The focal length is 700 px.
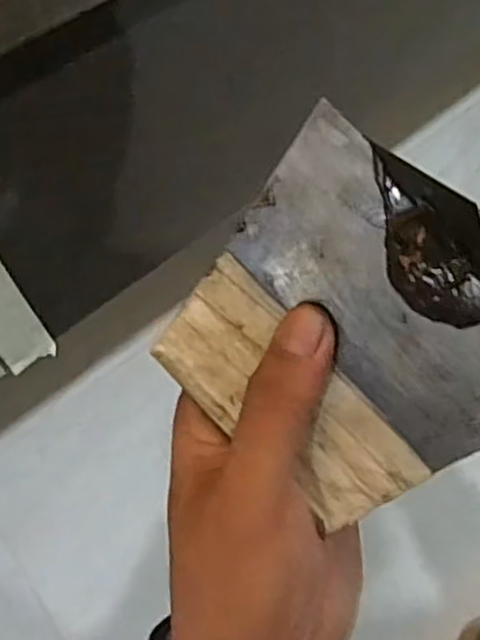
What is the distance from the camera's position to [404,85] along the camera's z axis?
111.9 centimetres

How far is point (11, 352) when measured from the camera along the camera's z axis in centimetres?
36.1

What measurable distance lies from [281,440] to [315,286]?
1.85 inches

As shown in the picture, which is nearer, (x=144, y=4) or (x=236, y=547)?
(x=236, y=547)

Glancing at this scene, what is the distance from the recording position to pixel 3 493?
0.98 meters

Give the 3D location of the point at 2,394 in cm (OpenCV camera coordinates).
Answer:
(-33.2, 10.0, 101.6)

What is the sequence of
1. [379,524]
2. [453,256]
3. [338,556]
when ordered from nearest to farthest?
[453,256] → [338,556] → [379,524]

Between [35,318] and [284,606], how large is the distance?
0.655ft

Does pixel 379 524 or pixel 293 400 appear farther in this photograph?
pixel 379 524

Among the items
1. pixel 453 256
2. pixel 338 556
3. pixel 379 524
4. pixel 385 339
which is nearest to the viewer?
pixel 453 256

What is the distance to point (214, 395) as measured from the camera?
235 mm

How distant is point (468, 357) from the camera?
0.20 meters

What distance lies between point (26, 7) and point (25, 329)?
0.18 meters

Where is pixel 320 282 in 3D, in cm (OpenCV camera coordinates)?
(2.5, -1.2, 21.6)

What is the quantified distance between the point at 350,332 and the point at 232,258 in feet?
0.14

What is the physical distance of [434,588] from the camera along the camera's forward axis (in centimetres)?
86.5

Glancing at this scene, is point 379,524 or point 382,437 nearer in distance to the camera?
point 382,437

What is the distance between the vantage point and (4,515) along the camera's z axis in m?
0.97

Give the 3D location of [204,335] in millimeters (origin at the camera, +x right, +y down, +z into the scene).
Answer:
(-11, 4, 231)

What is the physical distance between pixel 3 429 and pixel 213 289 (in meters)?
0.86

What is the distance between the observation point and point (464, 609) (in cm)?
83.7

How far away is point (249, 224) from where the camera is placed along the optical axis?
0.22m

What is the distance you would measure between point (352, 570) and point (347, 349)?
87 millimetres
